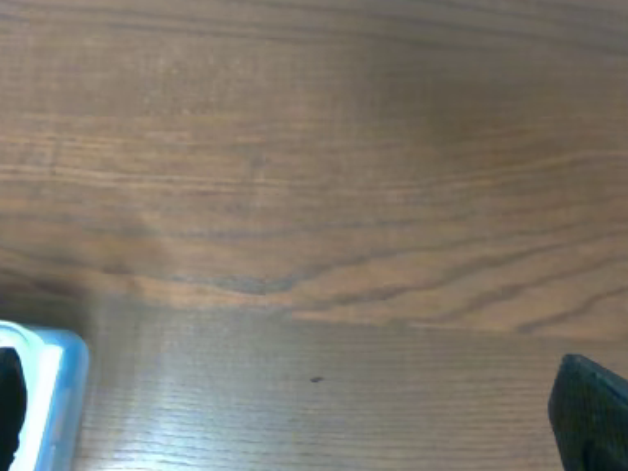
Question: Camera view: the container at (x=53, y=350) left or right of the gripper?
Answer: Left

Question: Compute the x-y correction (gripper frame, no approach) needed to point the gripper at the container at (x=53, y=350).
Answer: Left 13.6 centimetres / down 13.5 centimetres

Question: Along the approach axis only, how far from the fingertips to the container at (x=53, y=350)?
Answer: Roughly 16.9 centimetres

